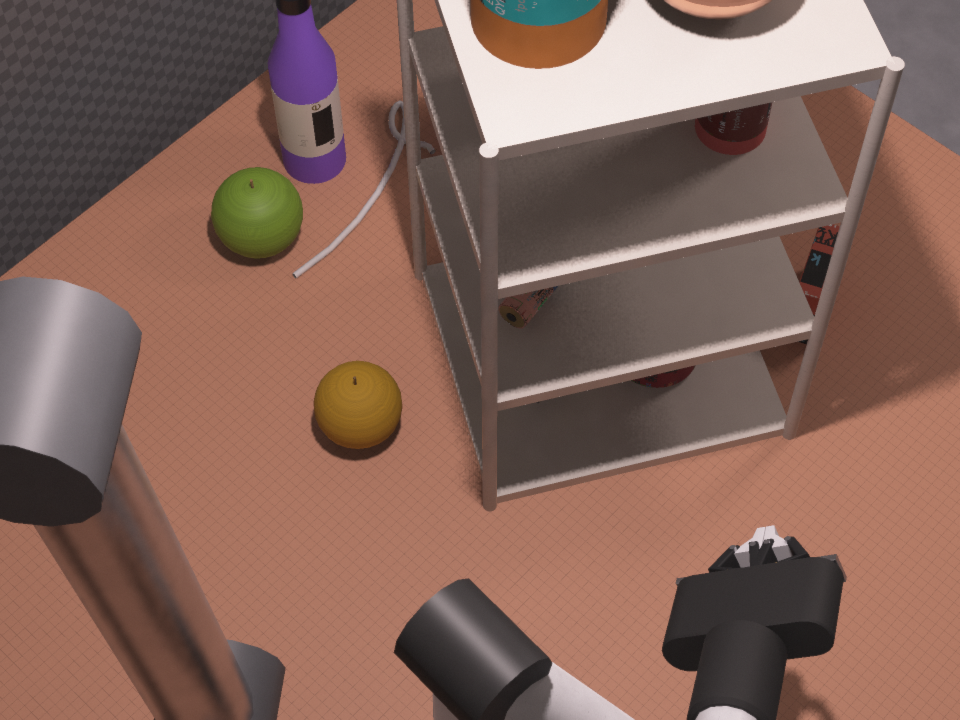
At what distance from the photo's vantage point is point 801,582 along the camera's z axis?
118.5 centimetres

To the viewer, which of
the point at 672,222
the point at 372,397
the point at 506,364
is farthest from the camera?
the point at 372,397

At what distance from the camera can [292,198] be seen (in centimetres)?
160.7

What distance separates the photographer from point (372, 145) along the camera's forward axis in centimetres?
171.6

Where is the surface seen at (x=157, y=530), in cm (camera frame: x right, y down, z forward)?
(-17.2, 9.1, 95.9)

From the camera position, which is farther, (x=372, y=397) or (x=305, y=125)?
(x=305, y=125)

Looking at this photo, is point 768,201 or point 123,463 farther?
point 768,201

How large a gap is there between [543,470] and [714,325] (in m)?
0.21

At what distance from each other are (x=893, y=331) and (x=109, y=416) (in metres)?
0.93

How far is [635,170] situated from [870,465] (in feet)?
1.30

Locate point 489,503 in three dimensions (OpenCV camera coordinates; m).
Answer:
(0.008, 0.119, 1.498)

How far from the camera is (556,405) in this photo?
1.55 meters

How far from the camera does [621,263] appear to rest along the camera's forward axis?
125.2 cm

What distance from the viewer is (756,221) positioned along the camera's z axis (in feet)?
4.16

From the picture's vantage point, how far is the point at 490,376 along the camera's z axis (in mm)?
1324

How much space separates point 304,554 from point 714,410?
14.59 inches

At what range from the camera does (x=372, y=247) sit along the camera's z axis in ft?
5.42
